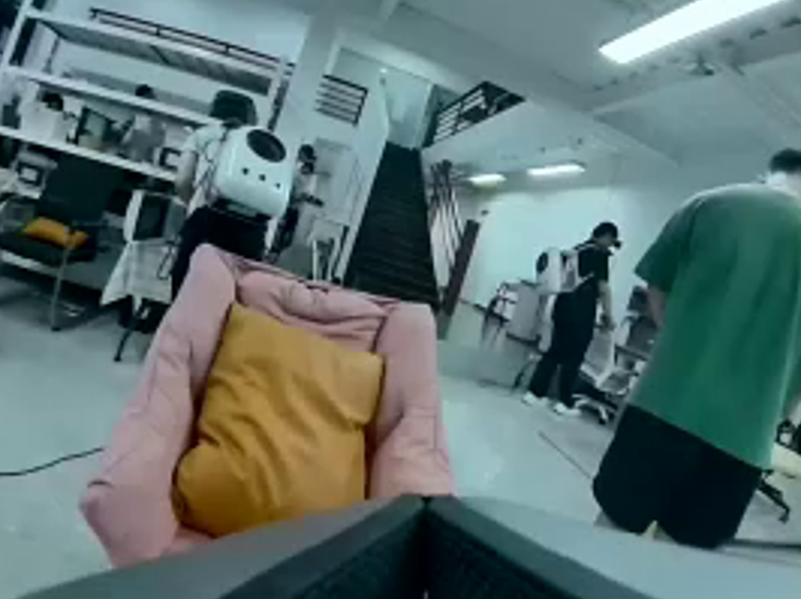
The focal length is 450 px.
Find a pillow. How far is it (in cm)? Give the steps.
Position in the image: (290, 401)
Endpoints: (199, 411), (365, 465)
Size in the image = sqrt((365 - 199)**2 + (465 - 411)**2) = 175 px
True size ~ 33.7 cm
Depth = focal length * true size / size in the image = 450 * 33.7 / 175 = 86.7 cm
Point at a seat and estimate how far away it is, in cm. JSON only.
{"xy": [130, 498], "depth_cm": 52.7}
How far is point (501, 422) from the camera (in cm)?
315.4
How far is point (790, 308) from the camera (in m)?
0.860
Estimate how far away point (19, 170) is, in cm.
260.4
